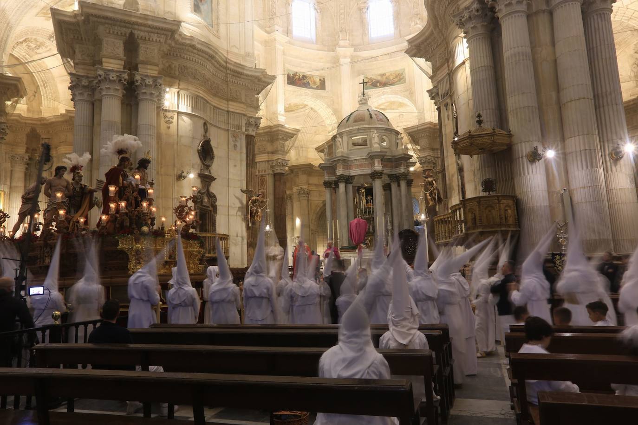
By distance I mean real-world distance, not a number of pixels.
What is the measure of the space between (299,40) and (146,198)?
22997 mm

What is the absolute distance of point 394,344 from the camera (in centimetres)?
430

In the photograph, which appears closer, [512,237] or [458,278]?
[458,278]

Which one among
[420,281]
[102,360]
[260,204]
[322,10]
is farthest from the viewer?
[322,10]

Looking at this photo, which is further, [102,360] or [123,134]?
[123,134]

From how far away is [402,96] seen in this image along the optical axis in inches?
1271

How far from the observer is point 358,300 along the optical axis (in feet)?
9.70

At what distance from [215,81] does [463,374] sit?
17789 mm

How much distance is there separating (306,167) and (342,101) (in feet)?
18.0

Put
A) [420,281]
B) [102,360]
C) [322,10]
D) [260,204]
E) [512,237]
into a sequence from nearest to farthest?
[102,360]
[420,281]
[512,237]
[260,204]
[322,10]

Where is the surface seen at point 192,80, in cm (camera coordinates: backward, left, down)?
(-1917, 514, -537)

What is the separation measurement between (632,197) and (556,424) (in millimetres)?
11346

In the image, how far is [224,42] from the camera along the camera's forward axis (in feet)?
71.3

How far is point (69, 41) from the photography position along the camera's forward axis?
17047mm

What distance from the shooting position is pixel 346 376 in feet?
9.61

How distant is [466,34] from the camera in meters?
14.0

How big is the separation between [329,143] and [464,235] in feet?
57.2

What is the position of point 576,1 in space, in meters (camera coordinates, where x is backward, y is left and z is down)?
(-11.97, -6.56, -5.37)

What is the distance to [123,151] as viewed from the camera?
1292 centimetres

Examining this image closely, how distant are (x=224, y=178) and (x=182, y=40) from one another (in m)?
5.92

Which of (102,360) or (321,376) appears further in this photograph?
(102,360)

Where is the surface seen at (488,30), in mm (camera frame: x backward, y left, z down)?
(-13539, -4875, -5250)

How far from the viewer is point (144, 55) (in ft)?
55.7
